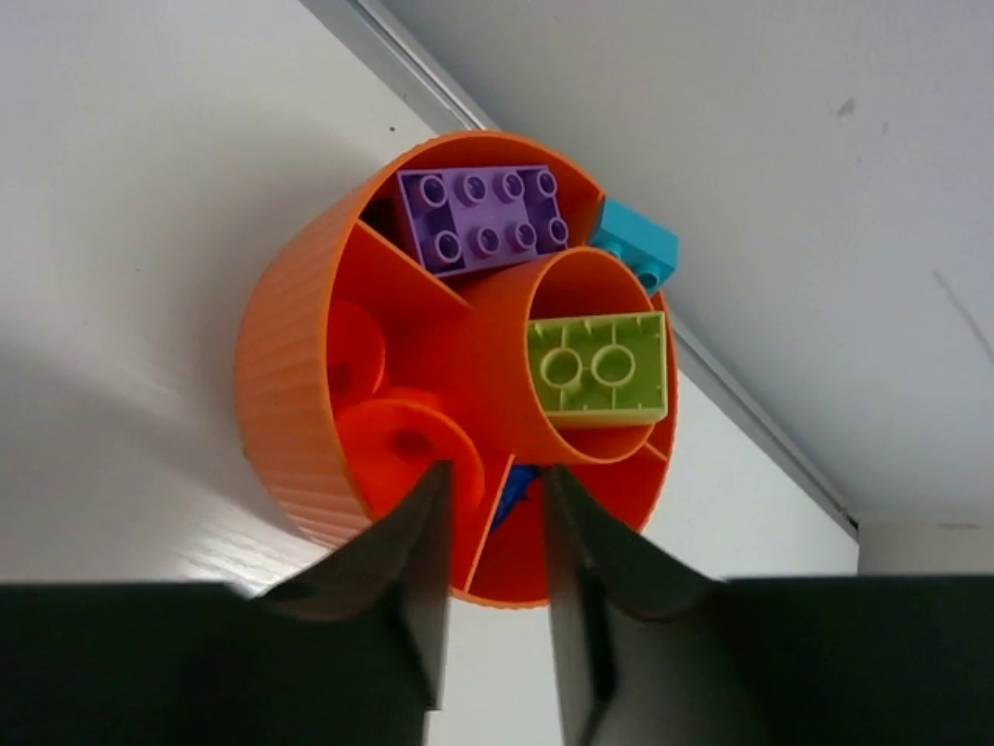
Compare the purple studded brick located at [482, 218] and the legos: which one is farther from the gripper's fingertips? Return JSON. -> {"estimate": "purple studded brick"}
Quick one: left or right to line the gripper up with the round bright-orange plastic dish located at [280, 389]? Return JSON. -> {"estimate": "left"}
Judging by the image, which way, down or up, should the round bright-orange plastic dish located at [280, 389] go to reach the purple studded brick located at [482, 218]? Return JSON. -> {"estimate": "up"}
